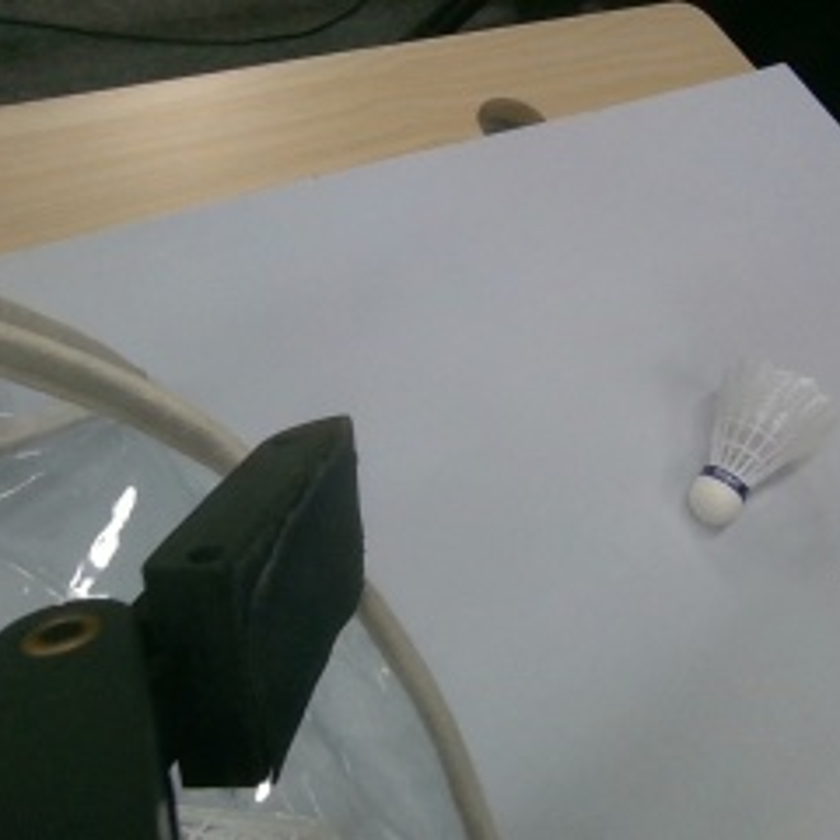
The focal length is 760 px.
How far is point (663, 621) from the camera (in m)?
0.343
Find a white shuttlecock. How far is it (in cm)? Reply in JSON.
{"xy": [775, 414], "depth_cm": 36.2}
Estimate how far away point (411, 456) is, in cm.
33.8
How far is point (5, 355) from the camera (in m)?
0.116
